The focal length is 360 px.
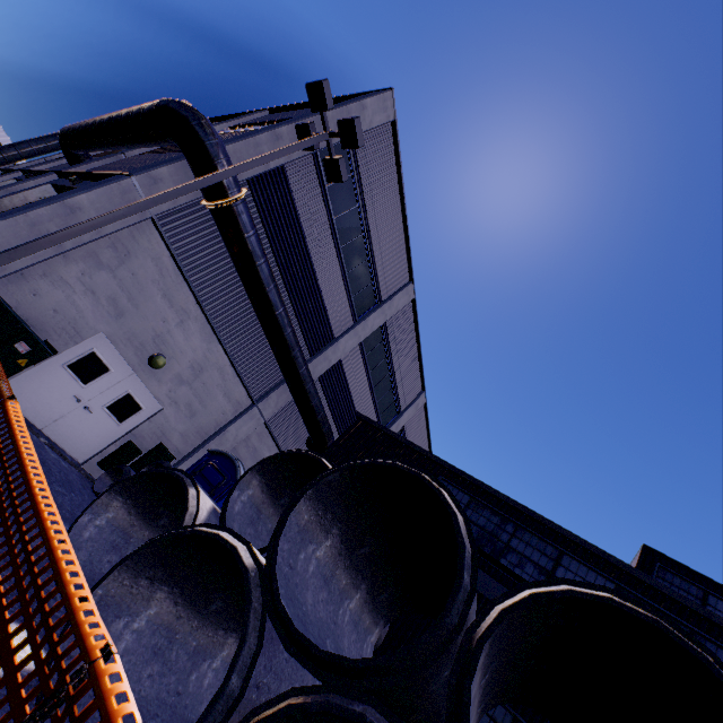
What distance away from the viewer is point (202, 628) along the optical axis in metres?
4.99

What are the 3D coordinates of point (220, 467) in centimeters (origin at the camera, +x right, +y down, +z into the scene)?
(-347, 261, 893)

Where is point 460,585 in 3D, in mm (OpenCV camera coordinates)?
(835, 1895, 3055)

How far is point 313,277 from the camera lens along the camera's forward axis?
13898 millimetres

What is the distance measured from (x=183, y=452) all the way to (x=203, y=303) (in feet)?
16.9

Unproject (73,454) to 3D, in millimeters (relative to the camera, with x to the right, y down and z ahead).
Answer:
(-7885, 2556, 9914)

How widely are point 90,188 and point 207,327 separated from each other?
4.48 metres

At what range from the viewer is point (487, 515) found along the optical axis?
10695 mm

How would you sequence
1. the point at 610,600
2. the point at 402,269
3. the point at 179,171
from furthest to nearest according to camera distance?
the point at 402,269, the point at 179,171, the point at 610,600

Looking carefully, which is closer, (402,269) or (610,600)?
(610,600)

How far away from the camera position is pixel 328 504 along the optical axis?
4359mm

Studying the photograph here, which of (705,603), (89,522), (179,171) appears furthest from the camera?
(705,603)

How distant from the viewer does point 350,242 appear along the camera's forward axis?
48.9 ft

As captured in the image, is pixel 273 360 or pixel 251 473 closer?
pixel 251 473

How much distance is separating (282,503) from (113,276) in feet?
23.4

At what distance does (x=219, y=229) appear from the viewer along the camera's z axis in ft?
31.8

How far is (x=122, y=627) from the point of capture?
154 inches

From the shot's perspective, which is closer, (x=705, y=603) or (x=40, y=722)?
(x=40, y=722)

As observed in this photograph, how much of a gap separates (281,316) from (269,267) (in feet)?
5.27

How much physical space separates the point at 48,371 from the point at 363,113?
12561mm

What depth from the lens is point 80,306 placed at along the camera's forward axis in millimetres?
8852

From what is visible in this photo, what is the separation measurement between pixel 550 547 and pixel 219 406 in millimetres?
11059

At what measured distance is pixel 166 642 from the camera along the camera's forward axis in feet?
14.7
